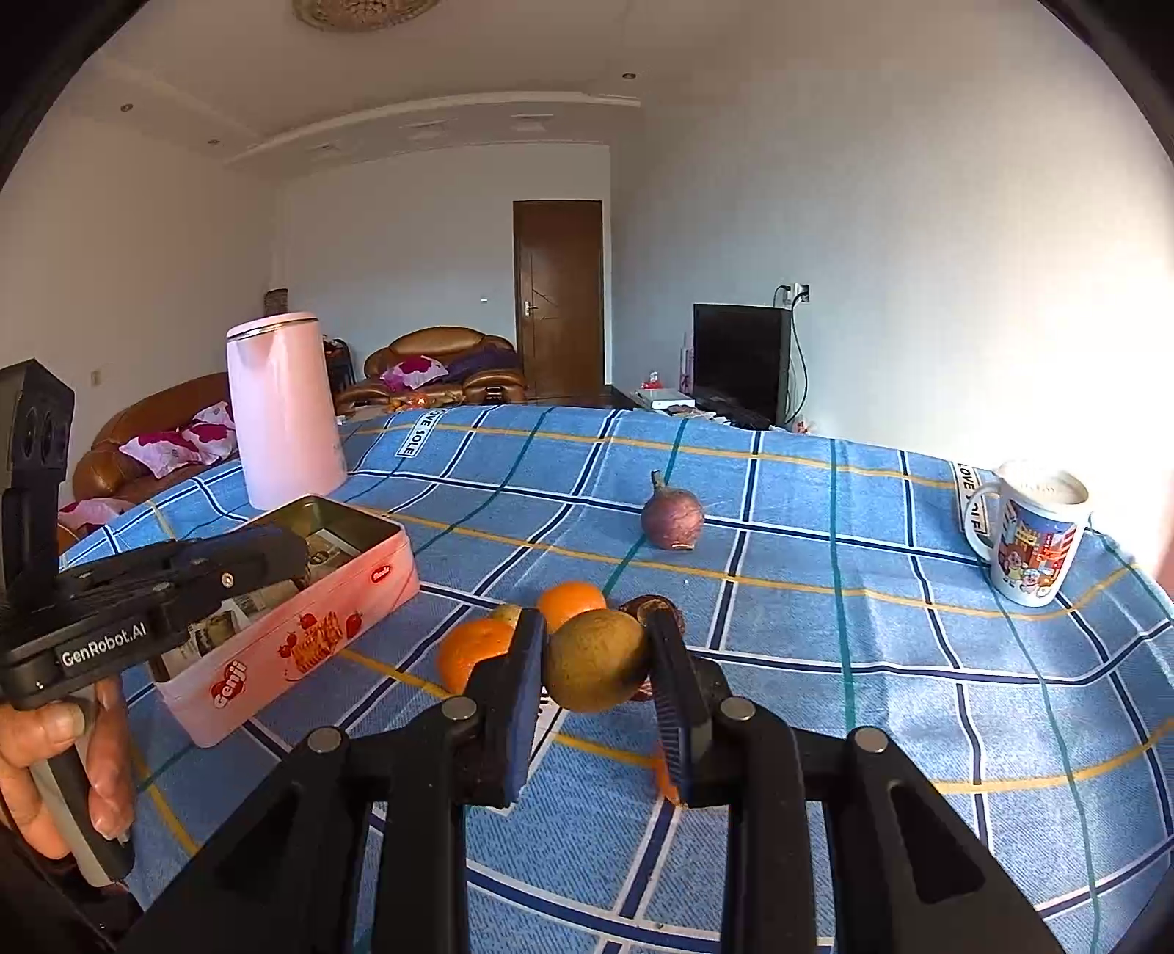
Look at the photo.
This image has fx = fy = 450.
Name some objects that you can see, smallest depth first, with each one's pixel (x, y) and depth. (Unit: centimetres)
- pink rectangular tin box: [227, 685], 16.4 cm
- dark brown round fruit: [640, 607], 24.6 cm
- purple onion: [672, 518], 32.6 cm
- pink electric kettle: [287, 436], 41.1 cm
- black television: [741, 353], 170.8 cm
- pink floral pillow: [219, 413], 214.9 cm
- pink floral pillow: [413, 372], 332.0 cm
- brown leather sofa: [443, 343], 365.0 cm
- brown wooden door: [559, 245], 393.7 cm

